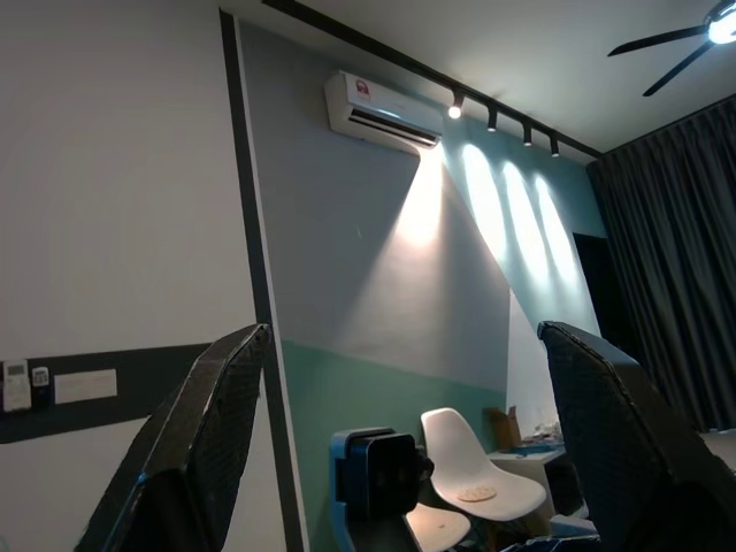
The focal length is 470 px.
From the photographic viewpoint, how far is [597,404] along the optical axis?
83 millimetres

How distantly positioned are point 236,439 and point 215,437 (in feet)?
0.039

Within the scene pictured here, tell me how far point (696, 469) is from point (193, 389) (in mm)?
78

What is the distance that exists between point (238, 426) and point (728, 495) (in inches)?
3.11

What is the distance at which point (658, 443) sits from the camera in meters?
0.069

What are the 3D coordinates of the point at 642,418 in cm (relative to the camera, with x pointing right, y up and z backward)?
(4.3, -2.3, -7.3)

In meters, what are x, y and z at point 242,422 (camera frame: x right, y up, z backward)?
(-0.025, -0.030, -0.092)

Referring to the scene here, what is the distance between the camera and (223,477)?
0.081 meters

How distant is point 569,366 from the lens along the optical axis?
0.095m

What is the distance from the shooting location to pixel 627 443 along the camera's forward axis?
74mm

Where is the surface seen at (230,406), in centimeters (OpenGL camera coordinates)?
(-2.5, -2.5, -8.5)

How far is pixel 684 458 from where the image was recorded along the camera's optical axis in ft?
0.219

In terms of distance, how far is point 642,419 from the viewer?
0.073 meters

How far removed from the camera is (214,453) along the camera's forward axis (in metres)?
0.077

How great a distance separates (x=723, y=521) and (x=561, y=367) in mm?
41

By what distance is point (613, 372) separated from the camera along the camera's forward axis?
0.081 m
